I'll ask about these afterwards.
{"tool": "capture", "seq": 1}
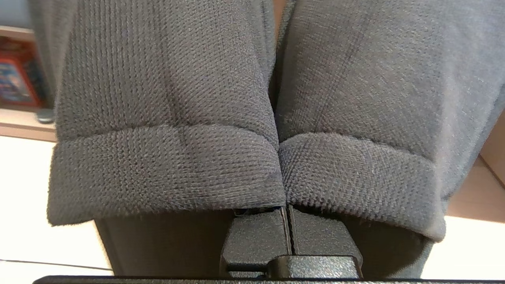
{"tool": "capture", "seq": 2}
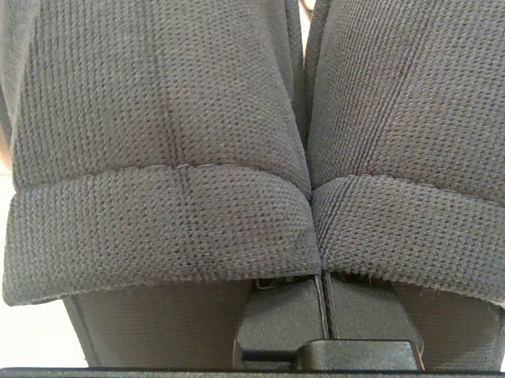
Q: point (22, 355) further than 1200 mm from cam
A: No.
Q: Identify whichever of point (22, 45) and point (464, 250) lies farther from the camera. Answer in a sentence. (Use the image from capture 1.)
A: The more distant is point (22, 45).
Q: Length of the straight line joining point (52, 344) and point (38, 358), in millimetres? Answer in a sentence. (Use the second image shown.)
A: It's about 30 mm.
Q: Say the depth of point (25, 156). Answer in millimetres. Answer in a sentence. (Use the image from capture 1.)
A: Its depth is about 906 mm.
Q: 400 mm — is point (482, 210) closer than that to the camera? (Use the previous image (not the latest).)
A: No.
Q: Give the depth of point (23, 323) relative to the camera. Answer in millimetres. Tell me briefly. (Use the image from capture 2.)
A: About 748 mm.
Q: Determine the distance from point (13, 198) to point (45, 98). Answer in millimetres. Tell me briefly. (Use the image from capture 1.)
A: Estimated: 418 mm.
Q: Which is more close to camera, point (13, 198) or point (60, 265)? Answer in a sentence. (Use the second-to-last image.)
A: I'd say point (60, 265).
